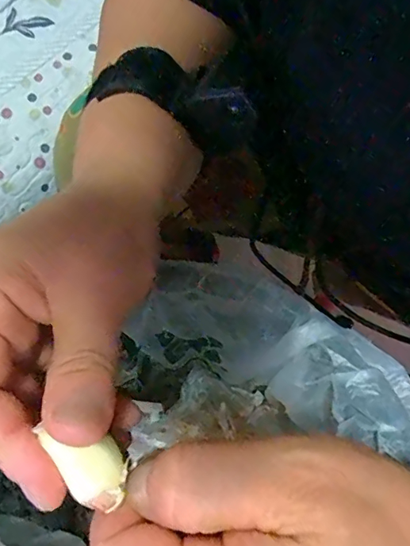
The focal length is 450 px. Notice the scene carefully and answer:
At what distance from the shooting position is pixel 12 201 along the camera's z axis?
438mm

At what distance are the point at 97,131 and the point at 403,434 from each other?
0.637 ft

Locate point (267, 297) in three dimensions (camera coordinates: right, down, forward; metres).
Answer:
(0.030, 0.012, 0.224)

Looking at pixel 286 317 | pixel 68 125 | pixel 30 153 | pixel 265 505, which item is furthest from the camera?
pixel 30 153

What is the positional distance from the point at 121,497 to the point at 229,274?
121 mm

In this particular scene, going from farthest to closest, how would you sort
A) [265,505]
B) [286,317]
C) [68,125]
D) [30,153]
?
[30,153], [68,125], [286,317], [265,505]

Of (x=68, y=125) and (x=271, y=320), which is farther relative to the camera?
(x=68, y=125)

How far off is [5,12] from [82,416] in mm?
486

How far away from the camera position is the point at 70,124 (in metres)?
0.351

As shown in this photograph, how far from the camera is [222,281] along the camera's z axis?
0.228 metres

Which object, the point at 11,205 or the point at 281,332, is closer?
the point at 281,332

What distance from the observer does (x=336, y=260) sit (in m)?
0.308

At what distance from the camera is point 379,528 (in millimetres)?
118

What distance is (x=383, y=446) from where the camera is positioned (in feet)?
0.638

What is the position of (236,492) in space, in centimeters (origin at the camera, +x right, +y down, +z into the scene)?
(0.8, 5.7, 11.8)

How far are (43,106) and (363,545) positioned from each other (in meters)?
0.440

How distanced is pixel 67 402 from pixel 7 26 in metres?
0.461

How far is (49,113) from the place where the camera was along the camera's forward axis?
1.430ft

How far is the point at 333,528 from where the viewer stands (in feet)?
0.377

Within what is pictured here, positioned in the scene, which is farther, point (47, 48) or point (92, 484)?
point (47, 48)

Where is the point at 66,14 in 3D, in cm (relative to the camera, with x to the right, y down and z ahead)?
(-14.2, -26.5, 45.8)

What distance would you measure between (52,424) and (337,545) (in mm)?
81

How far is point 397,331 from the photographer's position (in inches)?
11.45
